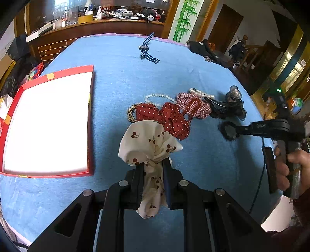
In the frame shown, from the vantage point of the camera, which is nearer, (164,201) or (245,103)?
(164,201)

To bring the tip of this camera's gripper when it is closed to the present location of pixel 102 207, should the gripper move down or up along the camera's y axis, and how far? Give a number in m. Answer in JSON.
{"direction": "down", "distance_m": 0.019}

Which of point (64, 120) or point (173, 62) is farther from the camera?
point (173, 62)

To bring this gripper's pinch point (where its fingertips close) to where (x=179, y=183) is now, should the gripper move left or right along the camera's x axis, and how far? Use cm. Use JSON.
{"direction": "right", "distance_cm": 1.8}

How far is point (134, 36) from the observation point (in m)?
0.484

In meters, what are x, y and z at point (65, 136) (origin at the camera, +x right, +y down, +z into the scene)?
(-0.160, 0.012, 0.172)

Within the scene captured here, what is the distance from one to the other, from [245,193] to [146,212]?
251 mm

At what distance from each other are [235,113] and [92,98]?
37.1 cm

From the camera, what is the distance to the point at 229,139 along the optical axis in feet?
0.835

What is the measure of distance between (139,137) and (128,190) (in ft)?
0.155

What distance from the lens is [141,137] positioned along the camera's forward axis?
0.106 metres

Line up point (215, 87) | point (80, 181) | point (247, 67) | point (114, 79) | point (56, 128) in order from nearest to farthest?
point (80, 181)
point (56, 128)
point (114, 79)
point (215, 87)
point (247, 67)

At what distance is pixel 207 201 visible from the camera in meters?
0.063

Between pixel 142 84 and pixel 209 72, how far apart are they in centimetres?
33.3

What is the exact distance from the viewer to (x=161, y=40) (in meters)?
0.514

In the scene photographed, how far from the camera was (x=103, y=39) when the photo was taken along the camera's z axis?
0.426 metres

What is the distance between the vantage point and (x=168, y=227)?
14.0 cm

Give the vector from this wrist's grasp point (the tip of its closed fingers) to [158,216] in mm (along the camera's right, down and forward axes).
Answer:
(8, 98, 18)

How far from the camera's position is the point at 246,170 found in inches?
8.59

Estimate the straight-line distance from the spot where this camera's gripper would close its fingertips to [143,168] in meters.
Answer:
0.029

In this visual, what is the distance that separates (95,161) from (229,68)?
10.750 ft

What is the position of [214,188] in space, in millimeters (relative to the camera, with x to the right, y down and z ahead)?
(117, 111, 187)

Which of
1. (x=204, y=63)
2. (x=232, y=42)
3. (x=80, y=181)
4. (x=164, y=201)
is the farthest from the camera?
(x=232, y=42)

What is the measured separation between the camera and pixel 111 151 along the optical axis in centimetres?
18.7

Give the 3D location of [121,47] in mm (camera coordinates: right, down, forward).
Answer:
(-130, -333, 387)

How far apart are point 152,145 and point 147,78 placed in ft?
0.816

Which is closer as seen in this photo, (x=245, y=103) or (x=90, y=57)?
(x=90, y=57)
